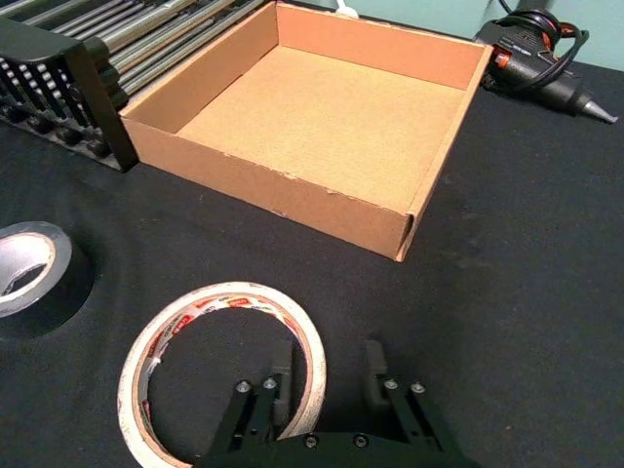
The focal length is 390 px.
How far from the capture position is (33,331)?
19.0 cm

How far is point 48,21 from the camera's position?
37.4 cm

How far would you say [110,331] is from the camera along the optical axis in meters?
0.195

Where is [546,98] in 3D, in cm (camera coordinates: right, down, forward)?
(18.3, -11.1, 30.0)

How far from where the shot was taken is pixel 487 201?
0.246m

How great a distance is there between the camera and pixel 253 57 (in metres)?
0.350

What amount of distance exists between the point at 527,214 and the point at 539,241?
21mm

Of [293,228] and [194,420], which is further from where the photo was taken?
[293,228]

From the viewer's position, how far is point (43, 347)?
19.0 centimetres

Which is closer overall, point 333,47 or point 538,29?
point 538,29

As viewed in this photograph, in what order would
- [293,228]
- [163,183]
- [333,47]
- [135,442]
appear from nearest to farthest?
1. [135,442]
2. [293,228]
3. [163,183]
4. [333,47]

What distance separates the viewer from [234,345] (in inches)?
7.46

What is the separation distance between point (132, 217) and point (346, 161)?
0.147m

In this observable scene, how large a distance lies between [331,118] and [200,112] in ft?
0.352

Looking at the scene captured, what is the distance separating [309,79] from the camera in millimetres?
339

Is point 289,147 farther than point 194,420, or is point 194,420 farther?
point 289,147

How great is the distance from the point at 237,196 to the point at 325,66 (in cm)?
17.7

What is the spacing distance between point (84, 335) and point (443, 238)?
203 millimetres

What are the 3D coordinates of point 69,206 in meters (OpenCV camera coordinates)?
(-0.161, -0.022, 0.250)

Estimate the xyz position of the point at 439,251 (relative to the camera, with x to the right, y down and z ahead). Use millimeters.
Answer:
(72, 7, 222)

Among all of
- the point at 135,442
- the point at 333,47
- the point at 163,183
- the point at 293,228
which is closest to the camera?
the point at 135,442

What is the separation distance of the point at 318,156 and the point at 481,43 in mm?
166

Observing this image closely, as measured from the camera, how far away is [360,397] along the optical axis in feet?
0.568
